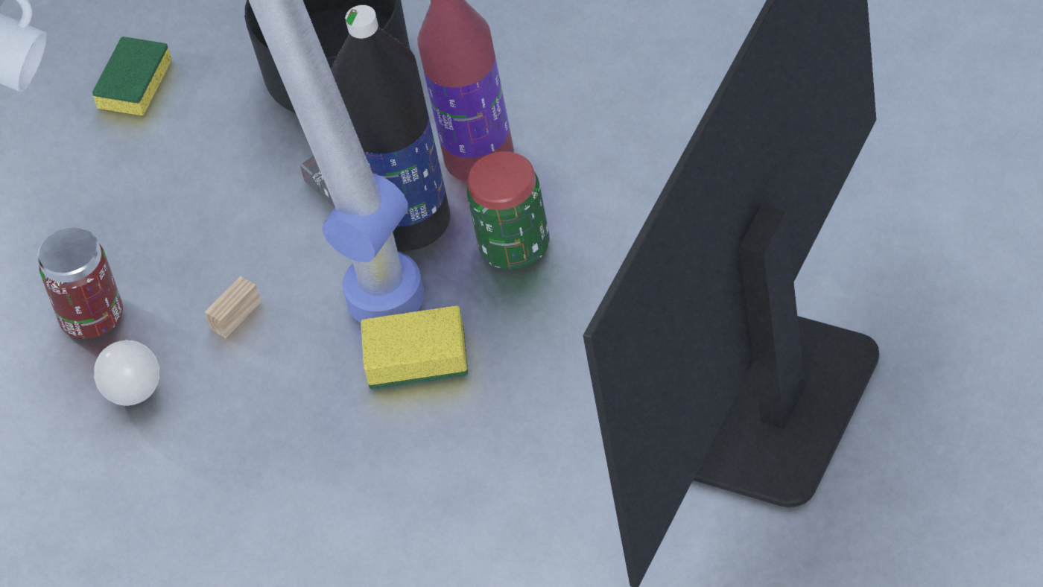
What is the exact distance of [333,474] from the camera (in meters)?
3.403

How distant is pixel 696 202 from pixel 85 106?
0.993 metres

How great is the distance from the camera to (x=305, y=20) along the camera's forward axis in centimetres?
322.9

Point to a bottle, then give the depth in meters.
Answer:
[392,124], 3.425 meters

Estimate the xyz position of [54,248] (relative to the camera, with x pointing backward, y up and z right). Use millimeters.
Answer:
(-3495, 46, -479)

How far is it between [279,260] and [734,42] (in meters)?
0.553

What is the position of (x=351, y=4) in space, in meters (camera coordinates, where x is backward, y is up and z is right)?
(-3.801, 0.322, -0.190)

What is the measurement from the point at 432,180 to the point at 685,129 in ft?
0.966

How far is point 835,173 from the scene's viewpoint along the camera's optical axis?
3.384 m

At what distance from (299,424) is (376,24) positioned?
414mm

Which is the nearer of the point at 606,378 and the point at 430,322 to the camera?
the point at 606,378

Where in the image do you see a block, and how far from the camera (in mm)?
(232, 307), 3520 mm

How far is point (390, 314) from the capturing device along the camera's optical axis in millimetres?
3494

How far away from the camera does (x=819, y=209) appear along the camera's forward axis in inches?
132.45

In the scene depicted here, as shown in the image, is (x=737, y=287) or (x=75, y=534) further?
(x=75, y=534)

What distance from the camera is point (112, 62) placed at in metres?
3.768

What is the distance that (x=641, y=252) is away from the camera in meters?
2.916

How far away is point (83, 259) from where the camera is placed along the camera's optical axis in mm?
3481

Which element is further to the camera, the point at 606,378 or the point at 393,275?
the point at 393,275
